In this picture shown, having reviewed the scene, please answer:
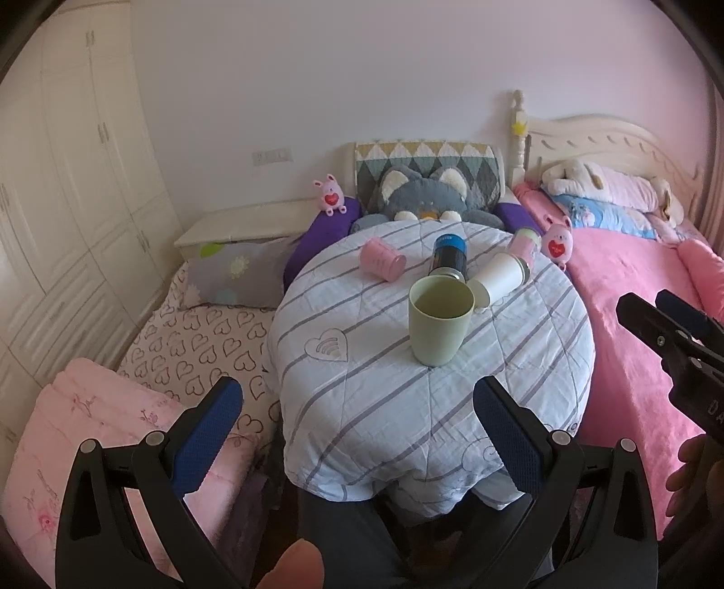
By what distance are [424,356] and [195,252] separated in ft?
5.131

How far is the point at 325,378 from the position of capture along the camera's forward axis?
365mm

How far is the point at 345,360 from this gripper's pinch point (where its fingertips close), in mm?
260

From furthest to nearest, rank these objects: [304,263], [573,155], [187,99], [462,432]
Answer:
[187,99] → [573,155] → [304,263] → [462,432]

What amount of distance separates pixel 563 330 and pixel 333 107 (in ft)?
4.536

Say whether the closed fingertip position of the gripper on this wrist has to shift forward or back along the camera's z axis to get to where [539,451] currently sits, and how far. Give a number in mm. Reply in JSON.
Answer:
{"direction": "back", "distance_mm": 71}

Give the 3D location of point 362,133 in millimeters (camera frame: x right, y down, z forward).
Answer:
(28, -842, 1249)

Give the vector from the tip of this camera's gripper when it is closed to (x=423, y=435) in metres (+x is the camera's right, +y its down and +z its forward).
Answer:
(0.078, 0.124, 0.160)

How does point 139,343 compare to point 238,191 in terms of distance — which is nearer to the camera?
point 139,343

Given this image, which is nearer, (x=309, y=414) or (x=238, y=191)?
(x=309, y=414)

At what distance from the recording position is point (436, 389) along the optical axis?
0.333 m

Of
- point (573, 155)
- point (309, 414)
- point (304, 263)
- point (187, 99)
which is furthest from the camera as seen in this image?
point (187, 99)

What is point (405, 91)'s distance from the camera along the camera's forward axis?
3.463 feet

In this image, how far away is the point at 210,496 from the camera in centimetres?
44.7

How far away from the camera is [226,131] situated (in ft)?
4.329

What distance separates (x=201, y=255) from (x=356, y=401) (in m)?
1.300

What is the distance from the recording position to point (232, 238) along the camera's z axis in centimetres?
135.4

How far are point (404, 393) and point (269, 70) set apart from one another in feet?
5.234

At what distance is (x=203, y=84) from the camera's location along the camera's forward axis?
3.635ft

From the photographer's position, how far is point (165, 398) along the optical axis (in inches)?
25.78

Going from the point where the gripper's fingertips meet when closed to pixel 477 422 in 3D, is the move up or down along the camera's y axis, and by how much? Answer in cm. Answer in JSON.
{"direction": "down", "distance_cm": 11.3}

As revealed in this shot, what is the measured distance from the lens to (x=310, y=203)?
4.989ft

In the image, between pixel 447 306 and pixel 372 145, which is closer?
pixel 447 306

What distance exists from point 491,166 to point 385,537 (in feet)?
4.487

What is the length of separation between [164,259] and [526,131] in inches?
95.61

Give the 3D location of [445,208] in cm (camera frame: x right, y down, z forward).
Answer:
(36.1, -36.4, 105.3)

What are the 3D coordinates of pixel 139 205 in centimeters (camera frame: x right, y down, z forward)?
(-149.1, -64.1, 140.5)
